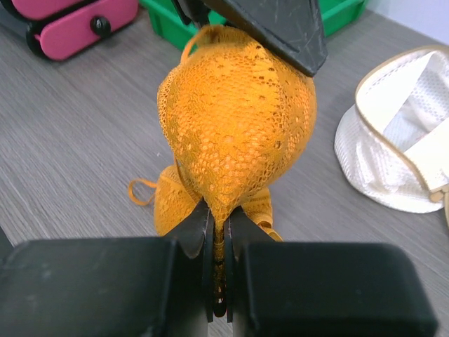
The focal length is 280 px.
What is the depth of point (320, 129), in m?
0.371
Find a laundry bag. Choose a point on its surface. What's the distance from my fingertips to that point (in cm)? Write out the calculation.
Where the fingertips would meet: pixel (220, 201), depth ~ 14.9 cm
Laundry bag: pixel (400, 171), depth ~ 27.2 cm
Ahead = object depth - fingertip depth = 27.2 - 14.9 = 12.3 cm
Right of the fingertips ~ 17.7 cm
Down from the fingertips ~ -1.5 cm
Straight-line distance = sqrt(ahead**2 + right**2 + down**2) = sqrt(12.3**2 + 17.7**2 + (-1.5)**2) = 21.6 cm
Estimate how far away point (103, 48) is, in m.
0.447
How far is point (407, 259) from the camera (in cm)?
3.4
